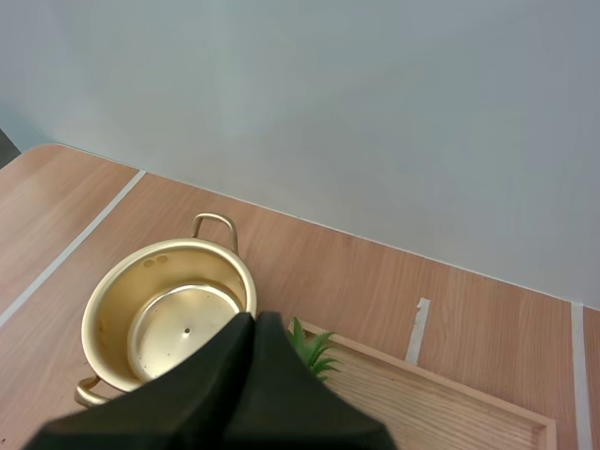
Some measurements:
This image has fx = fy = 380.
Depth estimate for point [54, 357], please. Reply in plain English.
Roughly 410 mm from the viewpoint.
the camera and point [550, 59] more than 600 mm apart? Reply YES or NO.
NO
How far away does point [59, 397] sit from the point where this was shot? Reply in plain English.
Its depth is about 384 mm.
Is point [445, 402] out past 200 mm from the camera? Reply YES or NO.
YES
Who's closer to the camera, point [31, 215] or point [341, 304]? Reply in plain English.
I'd say point [341, 304].
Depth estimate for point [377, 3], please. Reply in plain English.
Point [377, 3] sits about 276 mm away.
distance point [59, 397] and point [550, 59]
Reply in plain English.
Somewhere around 520 mm.
